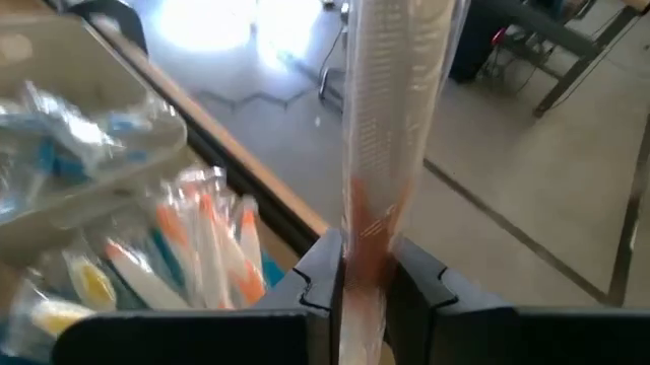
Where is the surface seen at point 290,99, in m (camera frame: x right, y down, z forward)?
(-0.225, -0.451, 1.813)

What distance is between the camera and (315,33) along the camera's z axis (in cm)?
236.7

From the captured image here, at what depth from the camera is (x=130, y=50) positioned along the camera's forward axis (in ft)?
1.242

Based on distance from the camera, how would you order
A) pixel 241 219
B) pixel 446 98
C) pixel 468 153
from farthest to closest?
pixel 446 98 → pixel 468 153 → pixel 241 219

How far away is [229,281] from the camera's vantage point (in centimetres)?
17.0

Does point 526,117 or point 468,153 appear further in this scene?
point 526,117

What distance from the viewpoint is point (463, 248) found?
1427 mm

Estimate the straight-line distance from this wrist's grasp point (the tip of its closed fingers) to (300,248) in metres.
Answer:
0.177

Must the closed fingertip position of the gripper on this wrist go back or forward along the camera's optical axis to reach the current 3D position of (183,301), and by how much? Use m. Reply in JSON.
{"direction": "forward", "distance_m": 0.059}

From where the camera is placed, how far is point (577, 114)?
2534 mm

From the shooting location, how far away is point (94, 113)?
12.26 inches

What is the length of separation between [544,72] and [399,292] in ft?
10.432

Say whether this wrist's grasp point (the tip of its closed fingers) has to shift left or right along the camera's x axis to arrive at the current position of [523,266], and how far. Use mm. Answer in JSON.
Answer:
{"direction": "right", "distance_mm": 843}

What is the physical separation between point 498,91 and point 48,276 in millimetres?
2791

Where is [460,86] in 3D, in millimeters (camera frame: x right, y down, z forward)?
(934, -688, 2372)

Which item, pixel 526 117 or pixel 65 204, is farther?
pixel 526 117

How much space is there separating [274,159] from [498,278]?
1096 millimetres

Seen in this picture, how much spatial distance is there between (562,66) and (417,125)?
3118 millimetres

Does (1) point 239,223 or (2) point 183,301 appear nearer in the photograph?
(2) point 183,301

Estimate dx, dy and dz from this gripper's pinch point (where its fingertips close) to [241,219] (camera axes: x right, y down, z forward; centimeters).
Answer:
(-6.4, 0.4, 8.5)

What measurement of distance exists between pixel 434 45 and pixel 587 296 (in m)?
1.834

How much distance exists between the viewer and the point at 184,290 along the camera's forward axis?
0.170 metres

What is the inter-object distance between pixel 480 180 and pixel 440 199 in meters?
0.335

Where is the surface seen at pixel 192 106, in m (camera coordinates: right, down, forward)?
(-0.147, -0.079, 0.346)

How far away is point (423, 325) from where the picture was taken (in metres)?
0.063

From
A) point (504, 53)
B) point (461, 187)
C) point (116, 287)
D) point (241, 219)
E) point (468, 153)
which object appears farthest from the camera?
point (504, 53)

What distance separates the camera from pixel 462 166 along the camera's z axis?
1.793 meters
